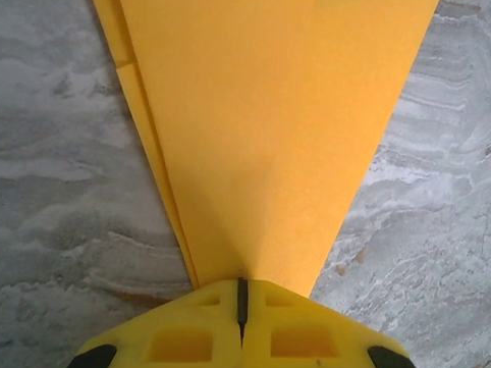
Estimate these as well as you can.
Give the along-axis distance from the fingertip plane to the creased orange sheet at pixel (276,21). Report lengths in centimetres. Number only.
1.4
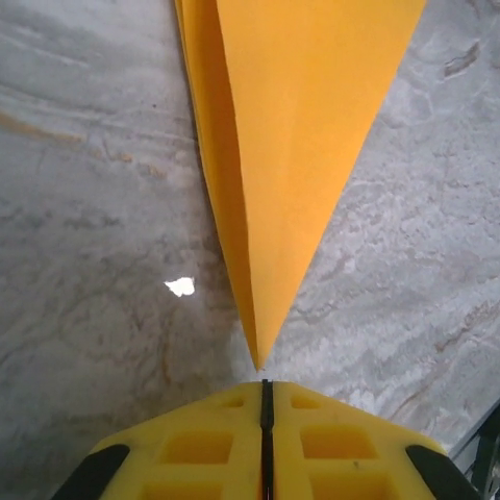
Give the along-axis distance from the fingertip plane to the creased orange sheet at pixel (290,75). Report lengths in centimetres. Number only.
1.8
